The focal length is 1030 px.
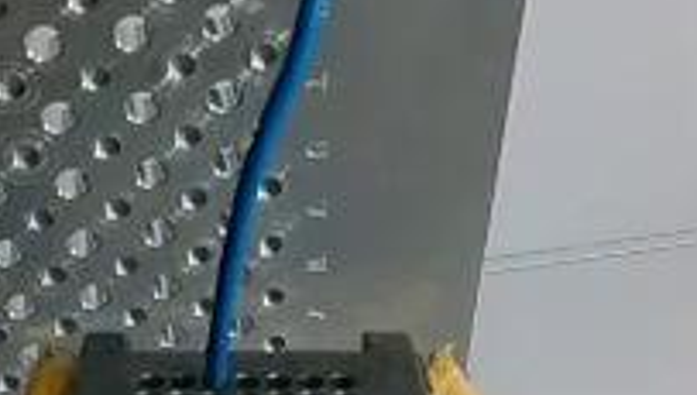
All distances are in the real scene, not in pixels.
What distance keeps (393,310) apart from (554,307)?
92.0 cm

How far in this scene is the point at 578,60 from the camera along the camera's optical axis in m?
1.070

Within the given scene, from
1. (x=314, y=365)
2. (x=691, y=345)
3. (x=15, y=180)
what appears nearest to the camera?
(x=314, y=365)

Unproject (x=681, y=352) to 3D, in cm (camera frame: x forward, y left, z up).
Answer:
(115.4, -35.4, -16.7)

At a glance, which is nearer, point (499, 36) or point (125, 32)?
point (125, 32)

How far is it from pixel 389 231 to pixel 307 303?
0.033 m

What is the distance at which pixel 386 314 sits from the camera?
31.0cm

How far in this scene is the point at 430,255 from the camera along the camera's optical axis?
0.298 meters

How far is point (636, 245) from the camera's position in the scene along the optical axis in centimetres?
125.1

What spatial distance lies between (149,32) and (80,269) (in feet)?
0.239

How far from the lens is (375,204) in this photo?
0.923 feet

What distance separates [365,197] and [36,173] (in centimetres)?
8.7

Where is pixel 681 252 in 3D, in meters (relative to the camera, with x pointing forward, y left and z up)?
(1.271, -0.388, -0.066)

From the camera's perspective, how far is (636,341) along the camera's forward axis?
1.163 metres

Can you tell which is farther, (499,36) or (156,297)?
(156,297)

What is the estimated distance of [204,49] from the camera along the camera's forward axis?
0.784 ft

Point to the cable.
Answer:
(276,132)

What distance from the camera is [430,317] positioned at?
12.40 inches
